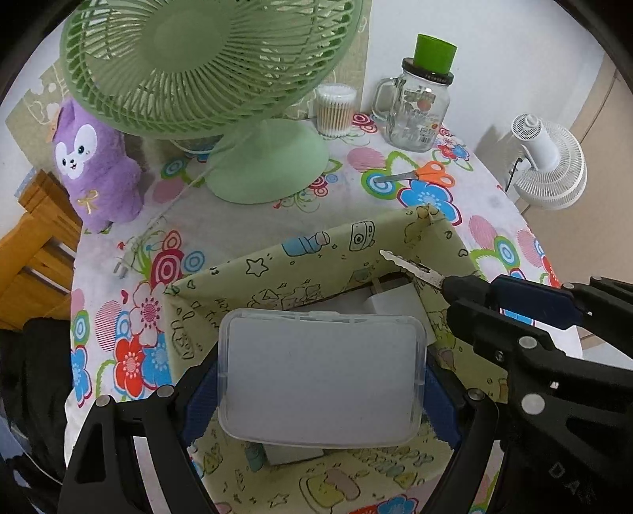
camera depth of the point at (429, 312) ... 0.19 meters
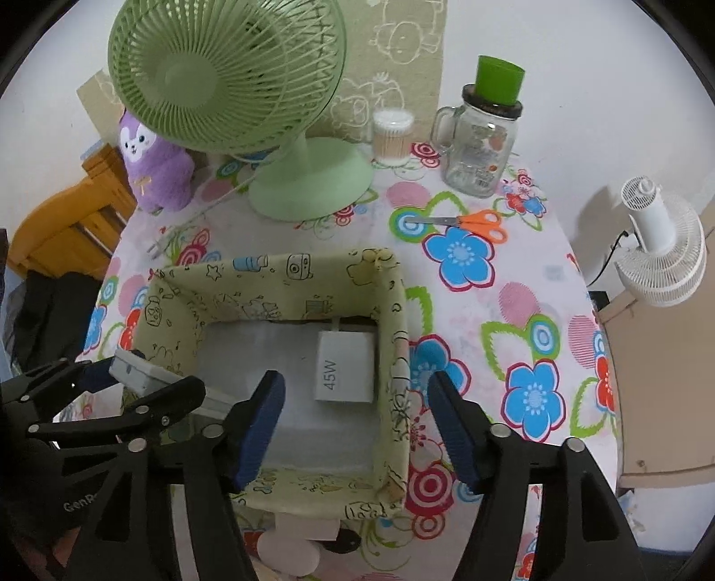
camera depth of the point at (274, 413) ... 0.10 meters
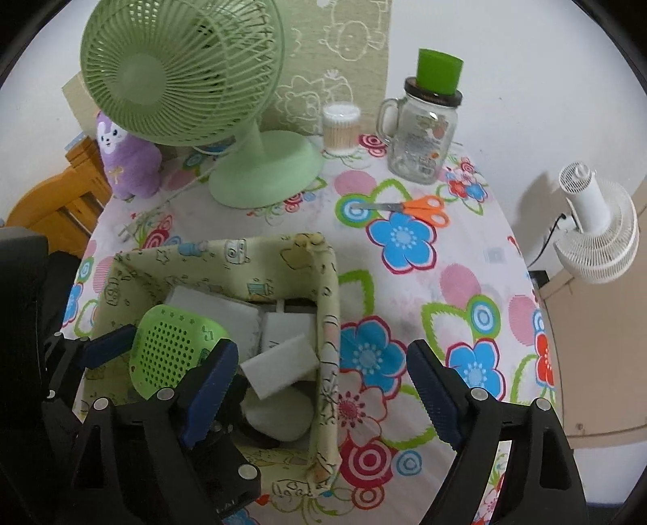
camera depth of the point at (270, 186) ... 0.30 meters
